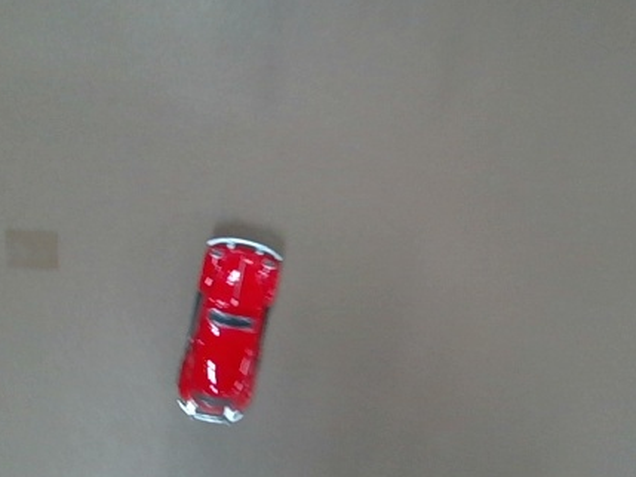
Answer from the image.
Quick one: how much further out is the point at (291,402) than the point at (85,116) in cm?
4.8 centimetres
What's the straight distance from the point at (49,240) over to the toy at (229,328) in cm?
11.6 centimetres
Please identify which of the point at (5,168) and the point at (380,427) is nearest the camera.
The point at (5,168)
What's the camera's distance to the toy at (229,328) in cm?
32.5 centimetres
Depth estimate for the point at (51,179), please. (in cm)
32.3 centimetres
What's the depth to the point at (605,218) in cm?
36.8 centimetres
